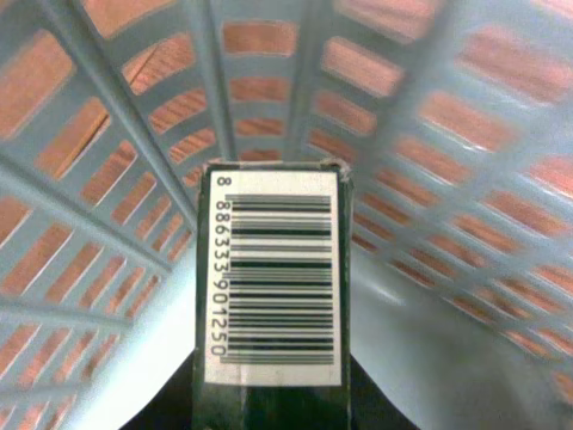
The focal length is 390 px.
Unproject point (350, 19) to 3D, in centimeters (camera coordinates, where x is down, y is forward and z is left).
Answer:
(-5.1, 10.2, -1.7)

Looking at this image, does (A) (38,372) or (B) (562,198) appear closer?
(B) (562,198)

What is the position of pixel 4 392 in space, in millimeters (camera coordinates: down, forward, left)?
(66, 136, 104)

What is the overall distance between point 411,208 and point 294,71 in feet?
0.25

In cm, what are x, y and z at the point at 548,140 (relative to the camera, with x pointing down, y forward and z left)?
(-2.0, 10.5, -6.9)

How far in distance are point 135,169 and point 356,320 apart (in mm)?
155

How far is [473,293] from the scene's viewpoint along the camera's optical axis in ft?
0.64

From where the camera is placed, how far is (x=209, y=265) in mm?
60

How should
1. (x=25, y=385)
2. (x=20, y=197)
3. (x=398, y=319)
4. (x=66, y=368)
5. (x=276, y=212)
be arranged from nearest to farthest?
1. (x=276, y=212)
2. (x=20, y=197)
3. (x=25, y=385)
4. (x=66, y=368)
5. (x=398, y=319)

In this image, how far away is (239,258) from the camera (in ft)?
0.20

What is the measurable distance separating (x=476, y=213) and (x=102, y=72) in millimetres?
131

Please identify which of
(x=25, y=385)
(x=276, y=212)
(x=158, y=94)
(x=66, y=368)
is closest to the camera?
(x=276, y=212)

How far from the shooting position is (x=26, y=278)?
0.12m

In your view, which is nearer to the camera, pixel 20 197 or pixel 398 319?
pixel 20 197

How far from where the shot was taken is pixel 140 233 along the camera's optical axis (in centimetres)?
16.6

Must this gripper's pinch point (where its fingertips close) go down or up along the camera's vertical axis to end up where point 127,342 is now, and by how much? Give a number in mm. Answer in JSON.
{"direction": "down", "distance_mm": 36}

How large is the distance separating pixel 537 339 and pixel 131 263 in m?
0.20

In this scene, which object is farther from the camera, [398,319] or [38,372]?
[398,319]

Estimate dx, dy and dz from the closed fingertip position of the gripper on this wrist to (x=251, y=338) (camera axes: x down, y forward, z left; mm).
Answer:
(-15, -37, -1)

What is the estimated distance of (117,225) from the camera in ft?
0.48

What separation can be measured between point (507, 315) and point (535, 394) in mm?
58

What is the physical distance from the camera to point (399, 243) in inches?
7.69

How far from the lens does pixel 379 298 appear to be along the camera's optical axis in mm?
233

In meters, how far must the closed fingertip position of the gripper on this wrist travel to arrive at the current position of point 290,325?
0.04

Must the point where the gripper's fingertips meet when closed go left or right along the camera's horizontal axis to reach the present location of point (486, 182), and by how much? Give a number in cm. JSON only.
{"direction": "right", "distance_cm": 7.0}

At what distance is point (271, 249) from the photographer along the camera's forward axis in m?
0.06

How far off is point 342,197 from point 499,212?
0.10 meters
